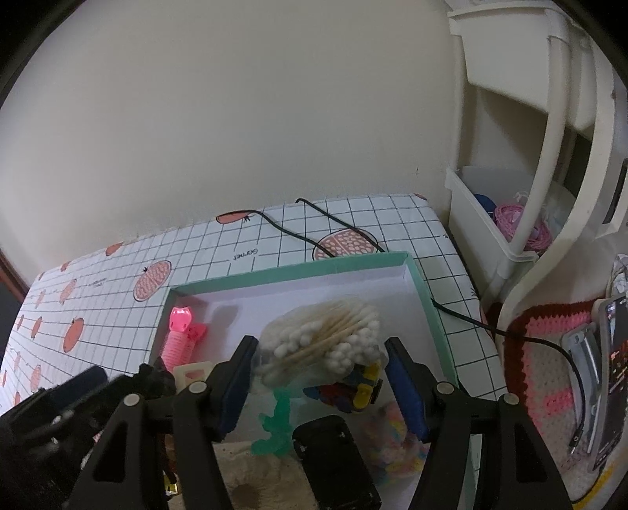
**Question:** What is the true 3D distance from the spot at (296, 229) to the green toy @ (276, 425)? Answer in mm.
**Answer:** around 216 mm

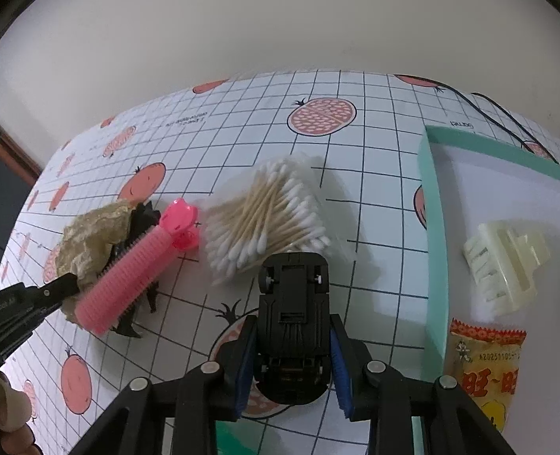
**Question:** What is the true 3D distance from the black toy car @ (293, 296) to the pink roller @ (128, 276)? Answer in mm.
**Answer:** around 100 mm

